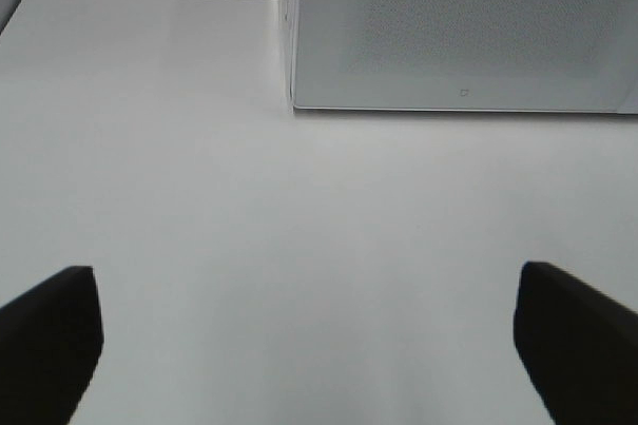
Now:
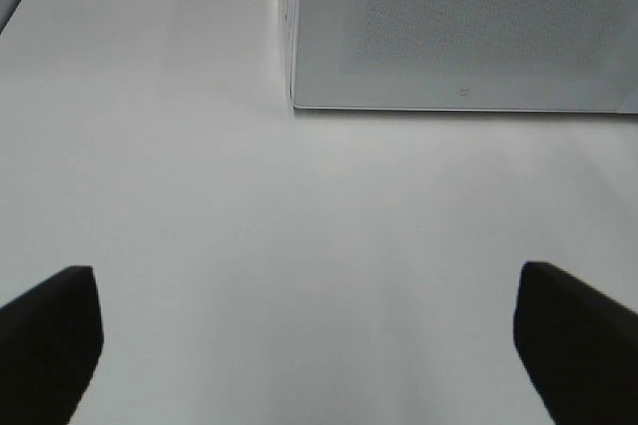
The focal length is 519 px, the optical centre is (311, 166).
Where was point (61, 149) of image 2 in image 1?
[61, 149]
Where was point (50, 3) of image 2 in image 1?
[50, 3]
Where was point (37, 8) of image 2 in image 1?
[37, 9]
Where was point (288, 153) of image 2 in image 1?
[288, 153]
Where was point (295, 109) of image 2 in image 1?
[296, 109]
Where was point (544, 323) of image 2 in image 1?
on the gripper
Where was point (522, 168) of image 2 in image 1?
[522, 168]
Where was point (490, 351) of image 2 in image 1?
[490, 352]
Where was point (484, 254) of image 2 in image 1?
[484, 255]
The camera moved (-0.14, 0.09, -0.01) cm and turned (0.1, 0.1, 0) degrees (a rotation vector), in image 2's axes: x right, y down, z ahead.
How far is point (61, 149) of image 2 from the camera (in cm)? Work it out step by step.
Match in image 1: (61, 149)
Lens distortion: small
With the camera's turn undone = (61, 149) rotated by (-0.1, -0.1, 0) degrees = (60, 150)
Disparity in x = 60 - 61 = -1 px, too small to triangulate
Estimated depth ≈ 48.7 cm
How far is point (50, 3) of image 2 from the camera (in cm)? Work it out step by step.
Match in image 1: (50, 3)
Lens distortion: small
With the camera's turn undone = (50, 3) rotated by (-0.1, -0.1, 0) degrees = (49, 4)
Disparity in x = 49 - 50 = -1 px, too small to triangulate
Estimated depth ≈ 65.0 cm
